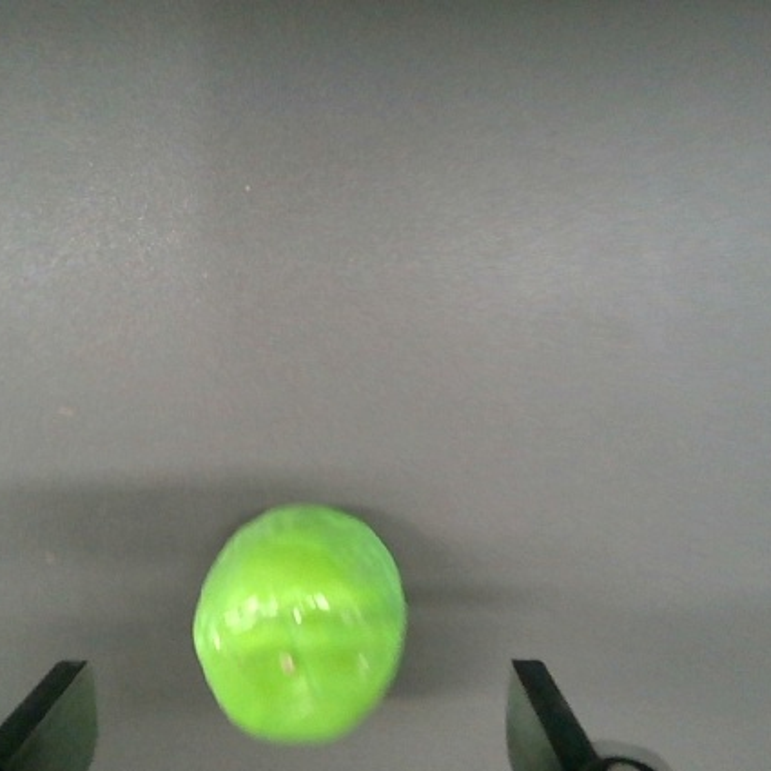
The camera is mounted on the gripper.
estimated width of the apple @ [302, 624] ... 7 centimeters
